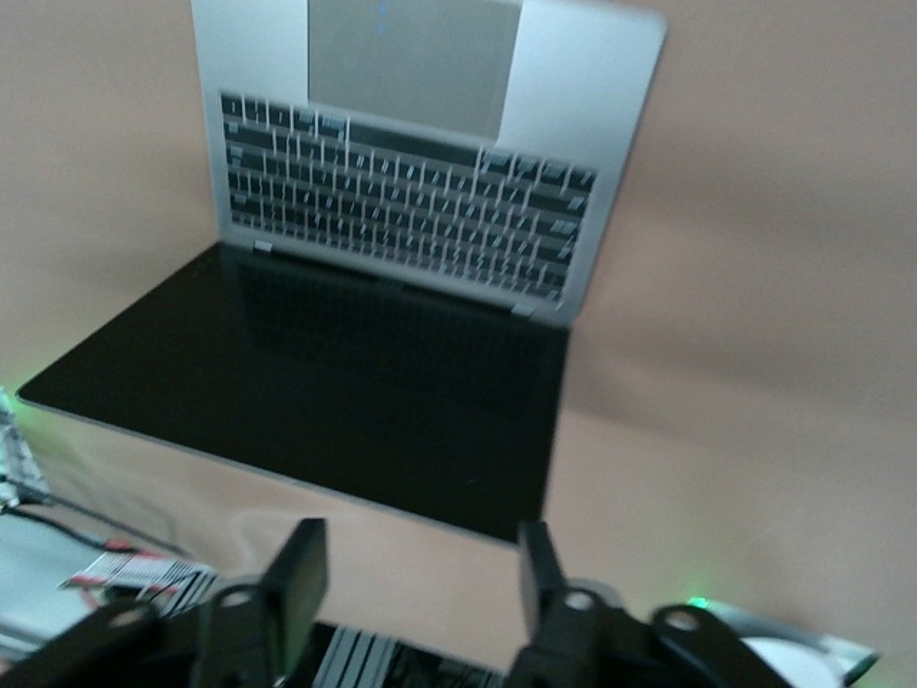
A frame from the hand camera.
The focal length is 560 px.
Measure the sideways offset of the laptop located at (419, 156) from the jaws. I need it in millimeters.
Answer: 17 mm left
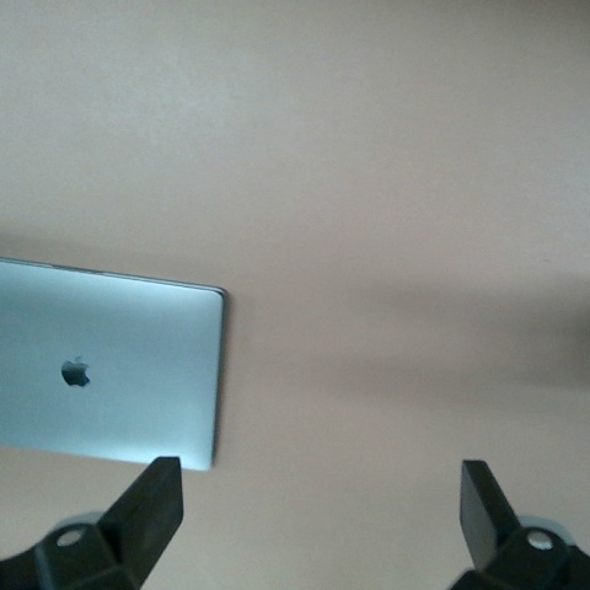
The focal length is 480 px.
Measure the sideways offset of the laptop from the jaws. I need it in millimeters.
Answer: 271 mm left
